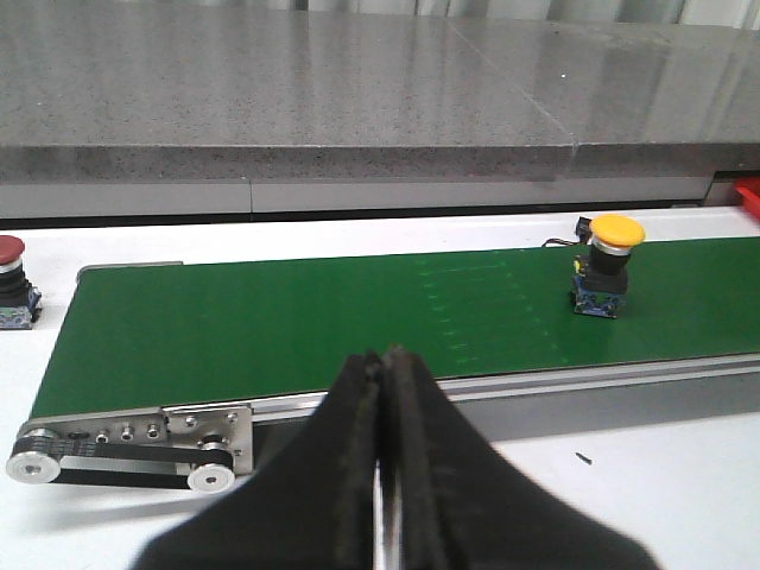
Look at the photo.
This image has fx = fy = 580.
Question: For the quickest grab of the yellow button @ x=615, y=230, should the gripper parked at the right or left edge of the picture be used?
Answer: right

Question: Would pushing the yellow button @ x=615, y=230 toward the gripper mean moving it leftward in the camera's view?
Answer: yes

